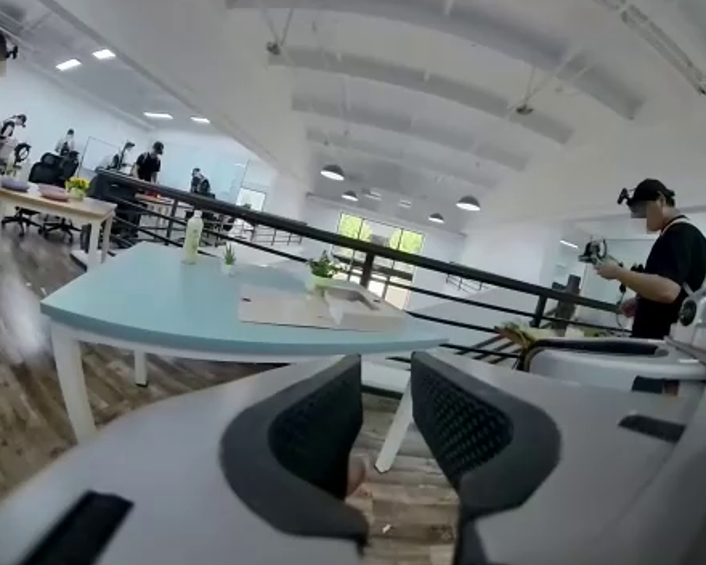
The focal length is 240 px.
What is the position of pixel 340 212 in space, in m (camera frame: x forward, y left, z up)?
(7.273, 0.401, 2.135)

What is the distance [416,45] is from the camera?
225.7 cm

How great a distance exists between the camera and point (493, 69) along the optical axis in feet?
7.154

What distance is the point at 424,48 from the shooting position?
7.435 feet

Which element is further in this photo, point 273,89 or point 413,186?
point 413,186

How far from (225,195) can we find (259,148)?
1.518 metres

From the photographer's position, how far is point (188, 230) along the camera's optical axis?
0.903m

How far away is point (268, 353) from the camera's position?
59.0cm

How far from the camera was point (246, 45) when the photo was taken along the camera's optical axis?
273.5 cm

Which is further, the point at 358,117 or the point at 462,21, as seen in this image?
the point at 358,117

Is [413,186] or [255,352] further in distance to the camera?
[413,186]

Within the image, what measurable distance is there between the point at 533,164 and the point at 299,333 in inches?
242.69

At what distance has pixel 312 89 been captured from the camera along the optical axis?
4.051 meters

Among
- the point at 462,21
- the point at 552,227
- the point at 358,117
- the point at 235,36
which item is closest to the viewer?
the point at 462,21

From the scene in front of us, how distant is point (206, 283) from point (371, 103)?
4940 mm

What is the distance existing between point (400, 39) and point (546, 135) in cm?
303.6

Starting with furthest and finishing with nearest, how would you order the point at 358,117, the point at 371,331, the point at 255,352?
the point at 358,117 → the point at 371,331 → the point at 255,352

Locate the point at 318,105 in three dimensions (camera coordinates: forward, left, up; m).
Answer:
(4.595, 0.900, 3.940)

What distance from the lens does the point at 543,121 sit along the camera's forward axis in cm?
274.5

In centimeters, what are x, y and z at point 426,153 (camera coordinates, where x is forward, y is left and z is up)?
(526.3, -177.2, 319.5)

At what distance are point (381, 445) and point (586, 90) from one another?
412.9 cm

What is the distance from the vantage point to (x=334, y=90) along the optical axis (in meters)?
3.932

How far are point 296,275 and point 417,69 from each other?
3.742 metres
